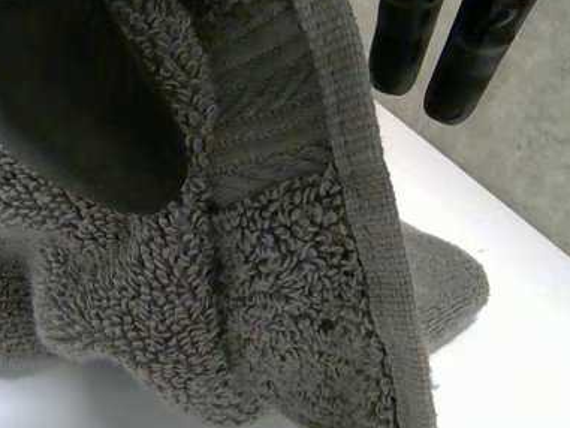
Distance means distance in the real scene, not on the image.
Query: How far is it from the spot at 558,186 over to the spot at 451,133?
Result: About 0.132 m, straight-line.
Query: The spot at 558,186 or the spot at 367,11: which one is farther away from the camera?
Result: That would be the spot at 367,11.
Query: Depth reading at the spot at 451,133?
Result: About 0.717 m.
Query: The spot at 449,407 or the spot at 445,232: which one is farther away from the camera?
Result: It would be the spot at 445,232.
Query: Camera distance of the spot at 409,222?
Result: The spot at 409,222 sits about 0.508 m away.
